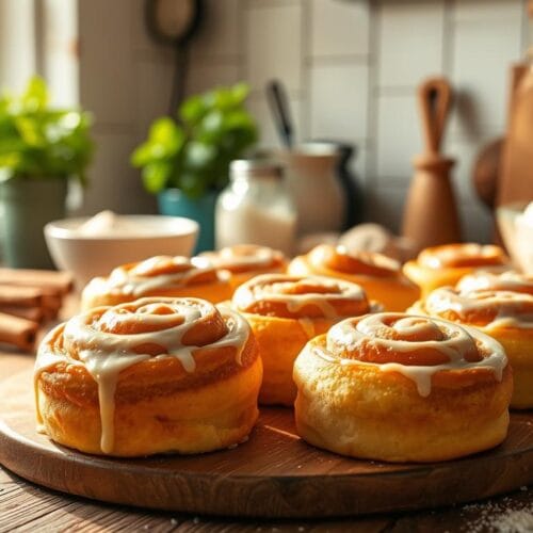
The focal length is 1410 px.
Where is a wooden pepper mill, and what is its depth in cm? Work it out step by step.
Location: (432, 176)
Opposite edges: (430, 244), (434, 78)
Apparent size = √((434 − 430)² + (244 − 78)²) = 166 px
Physical size ≈ 18.0 cm
Distance from the camera = focal length × physical size / apparent size = 1410 × 18.0 / 166 = 152.9 cm
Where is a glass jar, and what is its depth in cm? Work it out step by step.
Location: (256, 208)
Opposite edges: (246, 160), (263, 245)
Apparent size = √((263 − 246)² + (245 − 160)²) = 87 px
Physical size ≈ 8.8 cm
Distance from the camera = focal length × physical size / apparent size = 1410 × 8.8 / 87 = 142.6 cm
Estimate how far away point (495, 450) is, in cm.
92.3
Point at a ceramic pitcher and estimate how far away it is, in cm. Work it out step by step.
Location: (315, 187)
Opposite edges: (306, 144), (324, 230)
Apparent size = √((324 − 306)² + (230 − 144)²) = 88 px
Physical size ≈ 9.8 cm
Distance from the camera = focal length × physical size / apparent size = 1410 × 9.8 / 88 = 157.0 cm
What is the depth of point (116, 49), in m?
1.702
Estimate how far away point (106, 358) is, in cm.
91.2
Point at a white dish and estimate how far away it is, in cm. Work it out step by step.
Location: (116, 243)
Opposite edges: (50, 252), (197, 232)
Apparent size = √((197 − 50)² + (252 − 232)²) = 148 px
Physical size ≈ 13.3 cm
Distance from the camera = focal length × physical size / apparent size = 1410 × 13.3 / 148 = 126.7 cm
